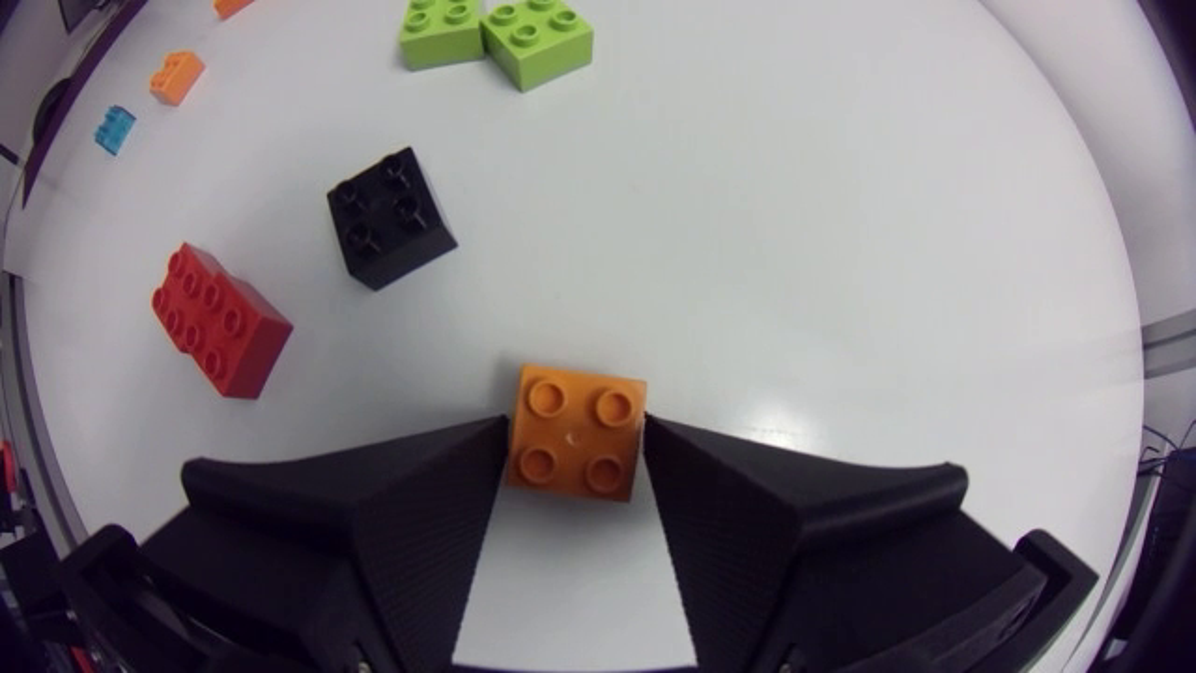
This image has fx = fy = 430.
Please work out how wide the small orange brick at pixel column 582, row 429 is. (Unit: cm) Approximately 3.1 cm.
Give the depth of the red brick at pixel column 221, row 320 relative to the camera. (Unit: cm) Approximately 10.2 cm.
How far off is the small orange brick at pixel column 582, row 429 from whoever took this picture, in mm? Approximately 101 mm.
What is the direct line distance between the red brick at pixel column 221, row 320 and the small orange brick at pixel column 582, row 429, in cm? Approximately 12.0 cm.
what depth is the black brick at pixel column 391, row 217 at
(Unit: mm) Approximately 110 mm.
